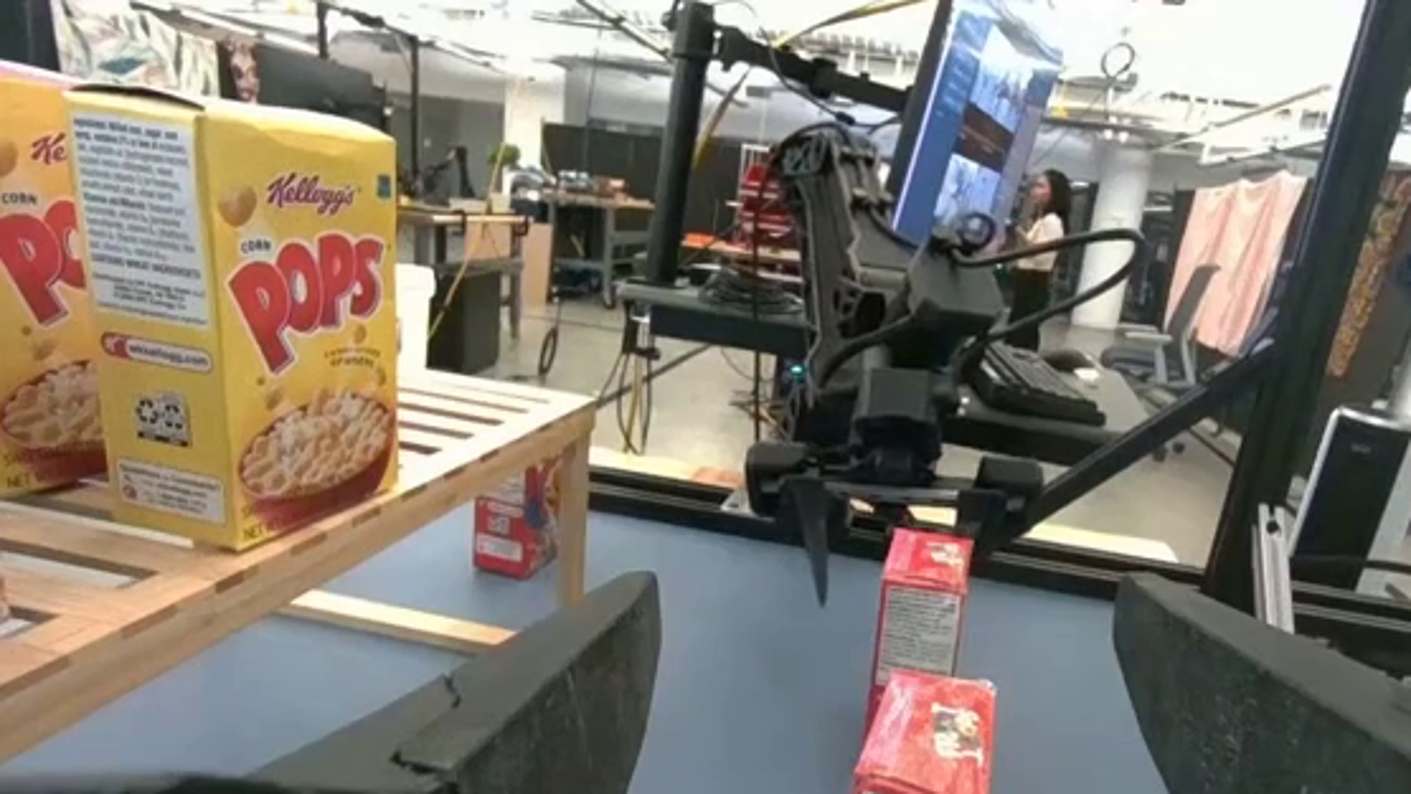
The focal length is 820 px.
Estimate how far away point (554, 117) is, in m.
5.071
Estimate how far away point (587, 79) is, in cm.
499.1
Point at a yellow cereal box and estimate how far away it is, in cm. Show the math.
Pixel: (237, 194)
Endpoints: (232, 102), (232, 546)
Span in pixels = 546 − 102 = 444 px
True span ≈ 12.2 cm
Depth = focal length × true span / span in pixels = 820 × 12.2 / 444 = 22.5 cm
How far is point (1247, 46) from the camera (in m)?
4.502
